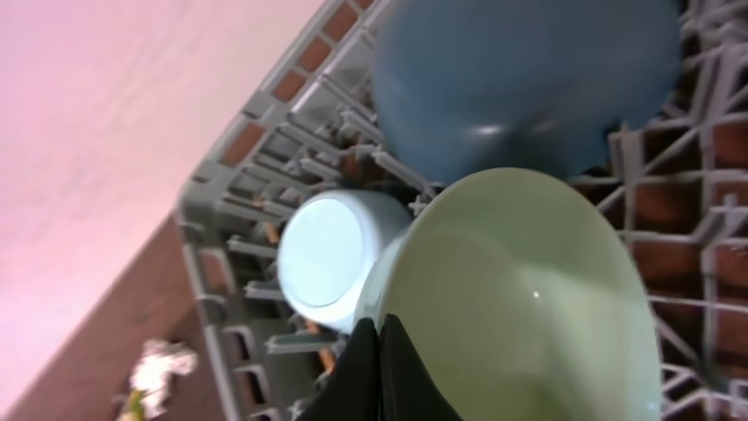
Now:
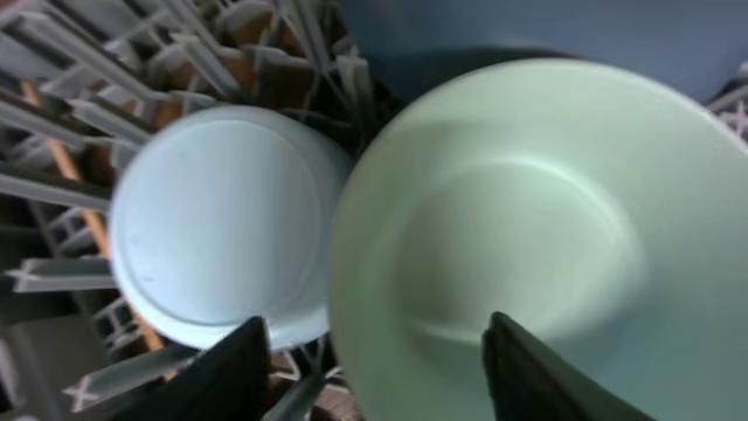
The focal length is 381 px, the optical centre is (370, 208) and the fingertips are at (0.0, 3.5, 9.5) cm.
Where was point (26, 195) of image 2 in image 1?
[256, 253]
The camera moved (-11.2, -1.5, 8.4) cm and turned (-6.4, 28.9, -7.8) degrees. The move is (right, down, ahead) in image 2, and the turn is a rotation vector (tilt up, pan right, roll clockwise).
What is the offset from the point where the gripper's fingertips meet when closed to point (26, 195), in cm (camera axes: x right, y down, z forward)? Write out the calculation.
Same point in image 1: (256, 253)
Lens distortion: too large to triangulate
Estimated depth ≈ 17.9 cm
Right of the camera ≈ -16.4 cm
Down from the camera ≈ -0.6 cm
Offset = (right, down, depth) - fingertips = (-16.4, -0.6, 17.9) - (0.0, 3.5, 9.5) = (-16.4, -4.1, 8.4) cm
Between the fingers? no
